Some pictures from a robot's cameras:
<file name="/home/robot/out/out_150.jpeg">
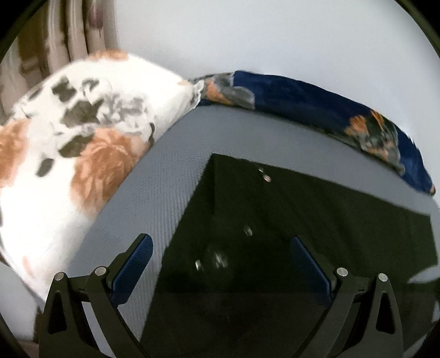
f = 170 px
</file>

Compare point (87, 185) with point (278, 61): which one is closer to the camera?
Point (87, 185).
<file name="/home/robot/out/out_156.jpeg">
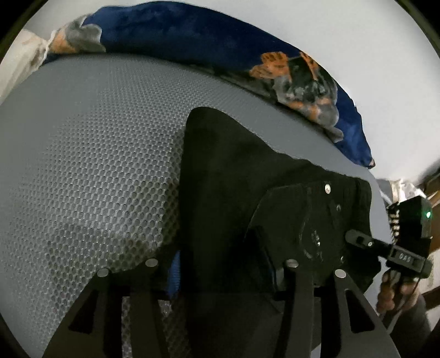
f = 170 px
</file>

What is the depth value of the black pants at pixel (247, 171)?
5.2 inches.
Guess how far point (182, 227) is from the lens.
4.3 inches.
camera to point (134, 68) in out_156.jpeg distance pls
7.0 inches.
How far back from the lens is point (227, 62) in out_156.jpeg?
8.4 inches.
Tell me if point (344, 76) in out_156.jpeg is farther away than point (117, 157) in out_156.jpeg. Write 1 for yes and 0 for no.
1
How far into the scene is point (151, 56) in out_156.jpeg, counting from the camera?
7.7 inches.
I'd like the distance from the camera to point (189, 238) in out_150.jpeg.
7.6 inches.
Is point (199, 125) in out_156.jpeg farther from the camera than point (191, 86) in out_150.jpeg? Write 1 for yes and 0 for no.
0
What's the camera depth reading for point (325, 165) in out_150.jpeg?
11.9 inches.
